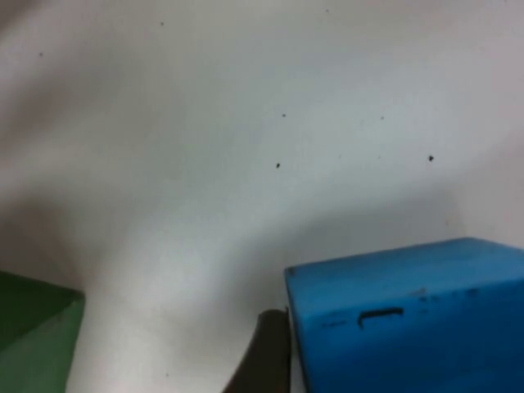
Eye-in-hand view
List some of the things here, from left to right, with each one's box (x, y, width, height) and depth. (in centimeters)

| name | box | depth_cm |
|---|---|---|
| green block | [0, 273, 85, 120] | 11.2 |
| blue block | [285, 238, 239, 155] | 8.8 |

